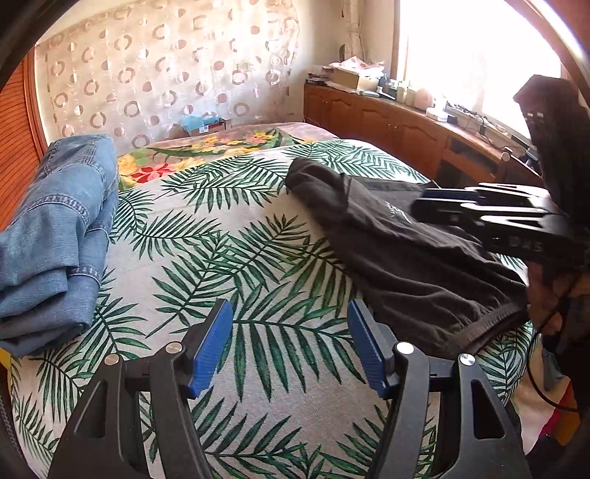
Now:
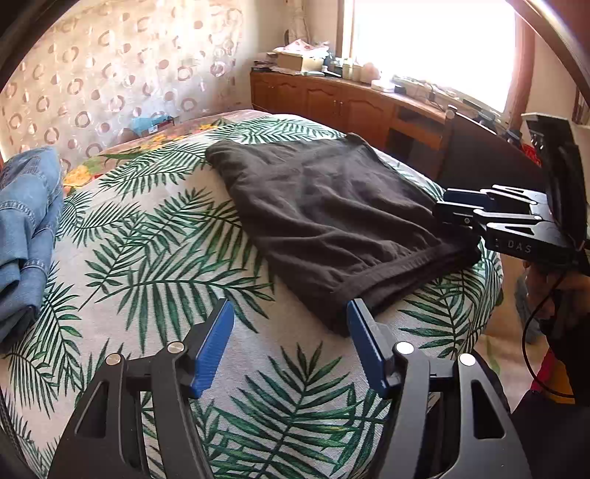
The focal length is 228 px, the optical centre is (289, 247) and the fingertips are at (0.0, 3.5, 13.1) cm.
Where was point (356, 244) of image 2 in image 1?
[451, 306]
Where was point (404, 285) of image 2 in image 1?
[483, 343]
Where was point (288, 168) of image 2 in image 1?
[384, 211]
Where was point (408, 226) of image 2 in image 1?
[485, 286]
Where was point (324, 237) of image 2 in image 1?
[432, 297]
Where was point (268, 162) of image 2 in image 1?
[365, 200]
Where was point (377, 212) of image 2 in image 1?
[463, 271]
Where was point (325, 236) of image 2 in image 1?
[433, 296]
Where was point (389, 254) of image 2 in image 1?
[476, 314]
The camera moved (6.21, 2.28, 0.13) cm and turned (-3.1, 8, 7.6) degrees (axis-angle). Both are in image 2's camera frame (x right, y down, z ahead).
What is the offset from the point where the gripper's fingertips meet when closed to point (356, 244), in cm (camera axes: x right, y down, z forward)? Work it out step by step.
Same point in image 1: (451, 306)
Lens distortion: too large to triangulate
Estimated depth ≈ 15.4 cm
Right of the camera = (x - centre x) · depth / focal length = (356 - 289) · 15.4 / 228 = 4.5 cm
Down from the camera = (y - centre y) · depth / focal length = (244 - 247) · 15.4 / 228 = -0.2 cm
From the fingertips = (right, down, depth) - fingertips = (4.5, -0.2, 15.4) - (0.0, 3.5, 13.1) = (4.5, -3.7, 2.3) cm
Between the fingers? no
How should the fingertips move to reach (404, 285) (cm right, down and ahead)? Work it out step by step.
Same point in image 1: (483, 343)
Lens distortion: too large to triangulate
Estimated depth ≈ 14.2 cm
Right of the camera ≈ 8.0 cm
Down from the camera ≈ 2.6 cm
From the fingertips = (right, down, depth) - fingertips = (8.0, 2.6, 14.2) - (0.0, 3.5, 13.1) = (8.0, -0.9, 1.1) cm
Between the fingers? no
